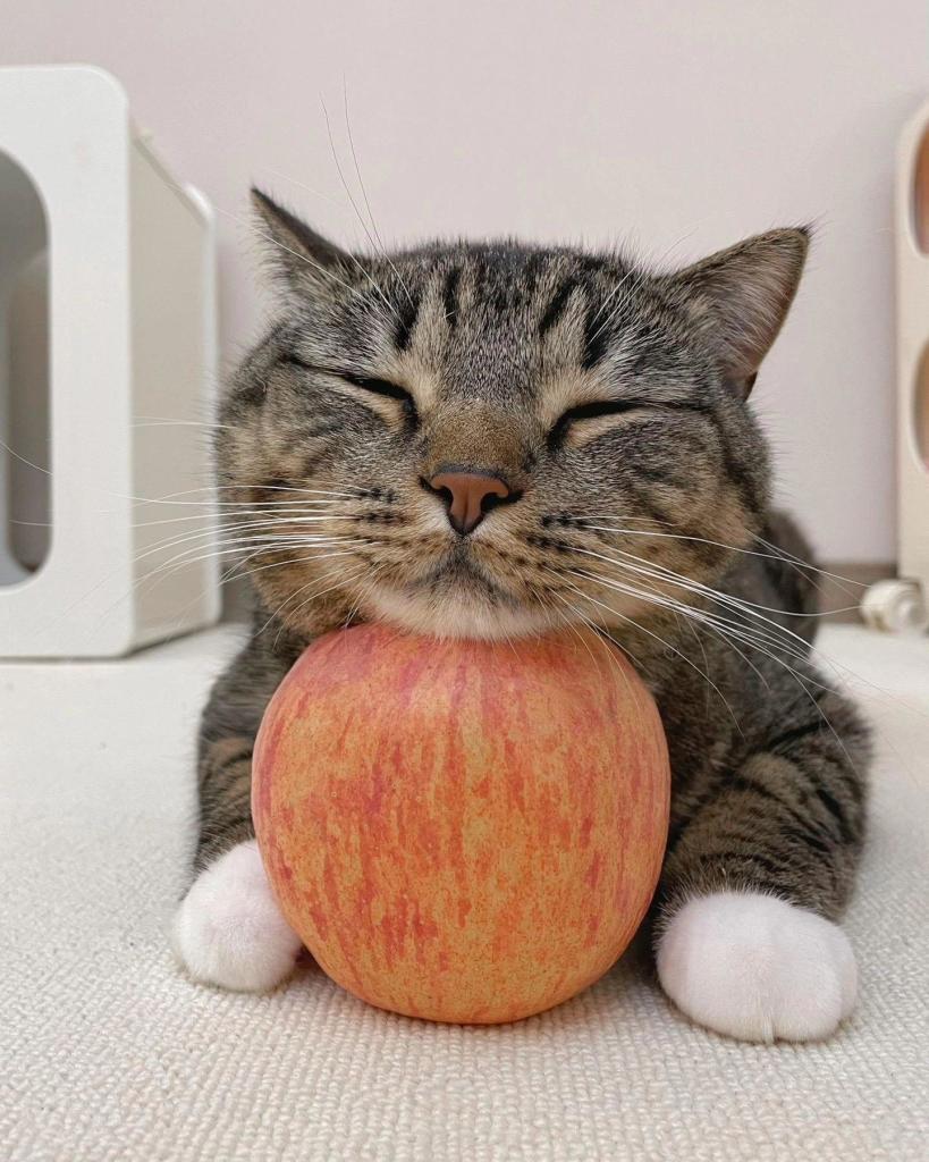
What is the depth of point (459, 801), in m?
0.17
